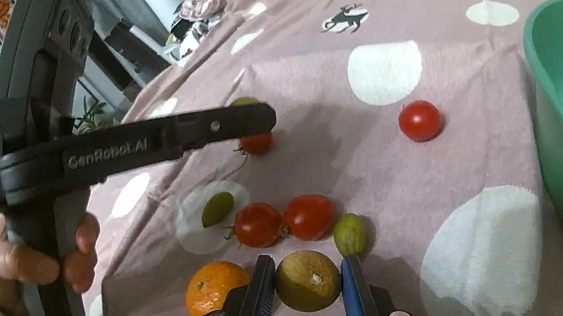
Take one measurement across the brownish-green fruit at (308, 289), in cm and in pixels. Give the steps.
Real span ~ 2.5 cm
Edges: (308, 250), (308, 312)
Apparent span = 312 - 250 = 62 px
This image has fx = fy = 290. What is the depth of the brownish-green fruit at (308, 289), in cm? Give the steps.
Depth = focal length * real span / apparent span = 290 * 2.5 / 62 = 11.7 cm
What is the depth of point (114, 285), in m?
0.198
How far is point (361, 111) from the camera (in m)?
0.232
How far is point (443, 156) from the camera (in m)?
0.164
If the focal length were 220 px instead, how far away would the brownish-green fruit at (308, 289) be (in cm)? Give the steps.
Depth = focal length * real span / apparent span = 220 * 2.5 / 62 = 8.9 cm
